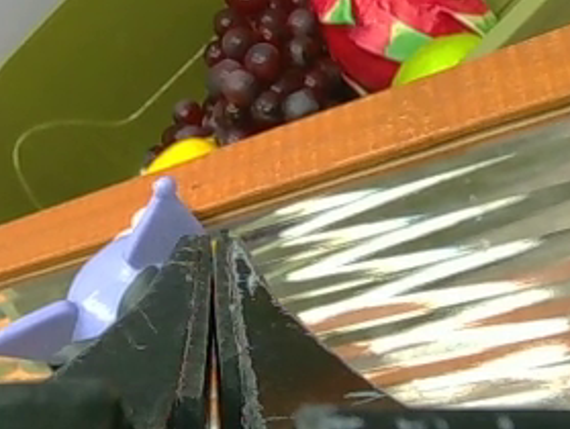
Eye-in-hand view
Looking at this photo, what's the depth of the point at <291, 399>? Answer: 8 cm
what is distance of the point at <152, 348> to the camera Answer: 9 cm
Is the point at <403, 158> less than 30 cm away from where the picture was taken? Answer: Yes
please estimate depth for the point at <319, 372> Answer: 9 cm
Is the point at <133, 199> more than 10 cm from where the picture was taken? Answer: Yes
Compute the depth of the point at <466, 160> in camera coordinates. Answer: 18 cm
